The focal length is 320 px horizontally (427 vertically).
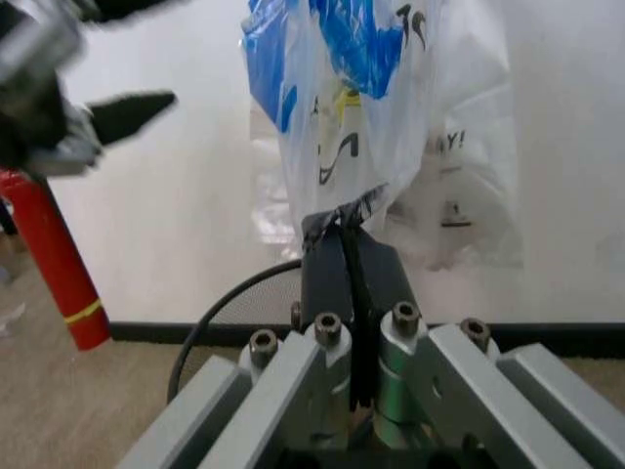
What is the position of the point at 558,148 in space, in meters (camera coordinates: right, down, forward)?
(0.343, -0.092, 0.426)

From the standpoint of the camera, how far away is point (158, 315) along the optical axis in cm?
82.5

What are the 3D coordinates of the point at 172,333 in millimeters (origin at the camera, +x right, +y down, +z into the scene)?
(-352, 188, 824)

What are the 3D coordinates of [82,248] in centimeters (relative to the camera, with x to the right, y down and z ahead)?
(-59.7, 2.3, 83.5)

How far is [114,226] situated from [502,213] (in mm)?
798

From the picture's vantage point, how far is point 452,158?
36.6 centimetres

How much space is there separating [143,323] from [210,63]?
581mm

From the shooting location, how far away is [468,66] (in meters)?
0.345

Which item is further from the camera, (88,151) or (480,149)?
(480,149)

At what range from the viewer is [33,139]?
0.150 metres

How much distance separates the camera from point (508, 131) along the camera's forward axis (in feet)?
1.078

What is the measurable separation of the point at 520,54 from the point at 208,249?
602 mm

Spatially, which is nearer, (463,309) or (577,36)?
(577,36)

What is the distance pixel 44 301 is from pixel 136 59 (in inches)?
44.05

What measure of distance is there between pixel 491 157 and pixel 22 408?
1102 mm

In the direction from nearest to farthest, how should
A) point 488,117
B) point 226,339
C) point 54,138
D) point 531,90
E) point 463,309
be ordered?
1. point 54,138
2. point 488,117
3. point 531,90
4. point 463,309
5. point 226,339

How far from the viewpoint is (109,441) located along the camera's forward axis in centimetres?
64.9

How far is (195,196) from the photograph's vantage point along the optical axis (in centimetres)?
65.0

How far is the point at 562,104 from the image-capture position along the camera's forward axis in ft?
1.339

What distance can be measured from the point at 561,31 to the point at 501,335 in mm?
353

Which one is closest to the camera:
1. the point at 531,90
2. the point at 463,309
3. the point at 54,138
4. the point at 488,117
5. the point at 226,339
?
the point at 54,138

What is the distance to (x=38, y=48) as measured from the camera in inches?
5.21
